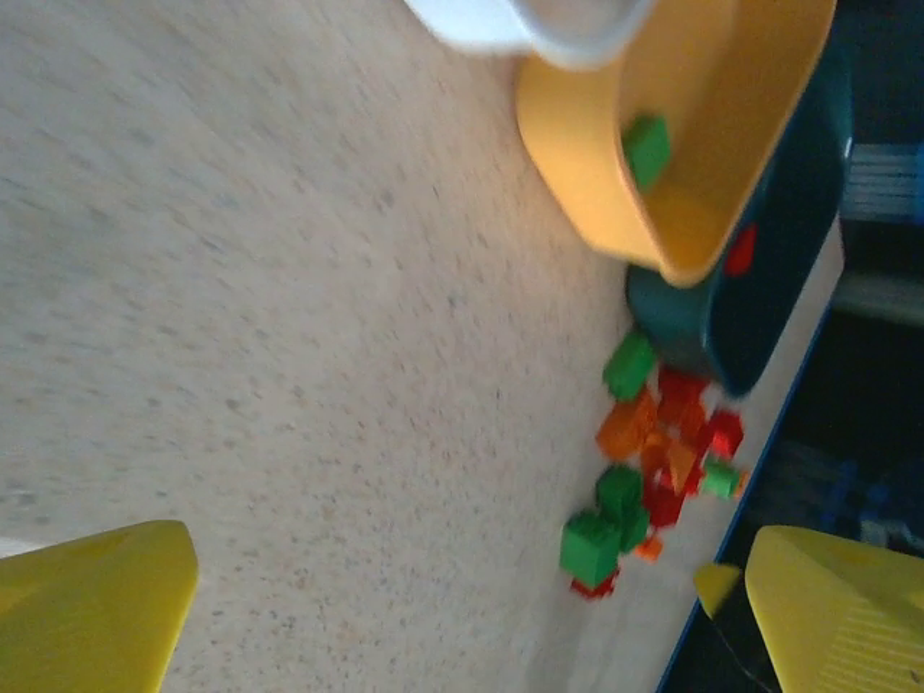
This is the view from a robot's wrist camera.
Operator: If the orange-yellow tray at x=724, y=68 were knocked straight sideways toward the farther of the photo's left and right edges, which edge would it head for, right or left?
A) left B) right
Robot: A)
Operator: Suppose a sheet of paper hides the photo's left half. Would most of the orange-yellow tray at x=724, y=68 be hidden?
A) no B) yes
Robot: A)
